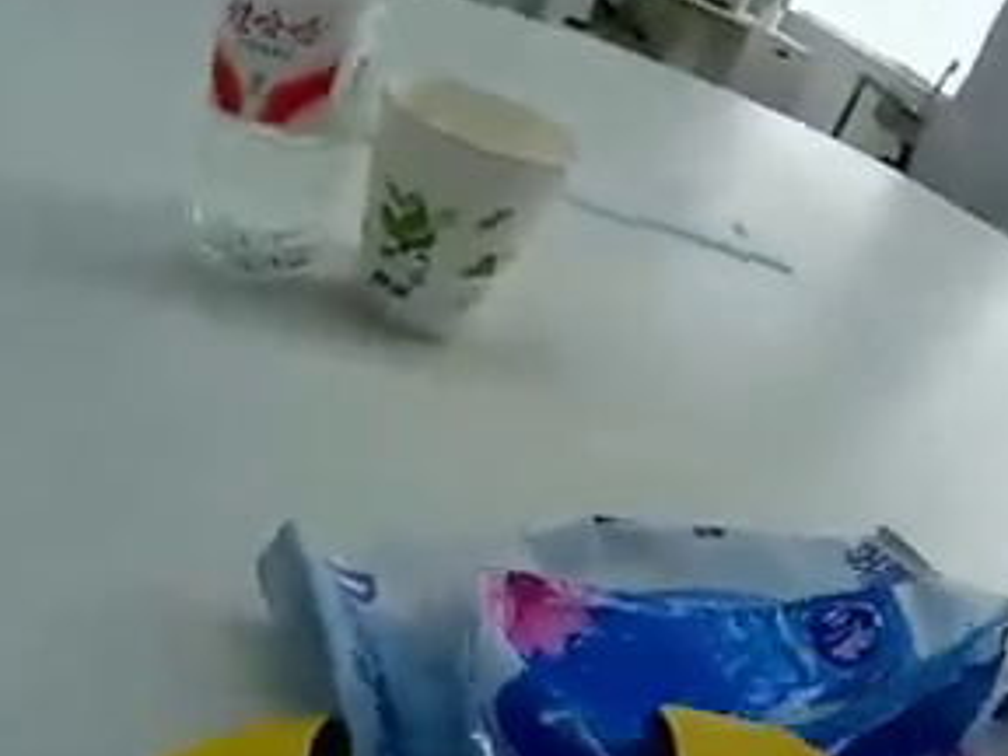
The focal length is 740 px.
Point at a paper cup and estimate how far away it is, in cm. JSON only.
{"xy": [463, 166], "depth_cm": 22.8}
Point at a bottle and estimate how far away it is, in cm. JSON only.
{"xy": [285, 85], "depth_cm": 21.7}
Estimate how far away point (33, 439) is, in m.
0.181
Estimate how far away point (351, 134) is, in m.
0.241
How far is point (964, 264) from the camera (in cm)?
73.9
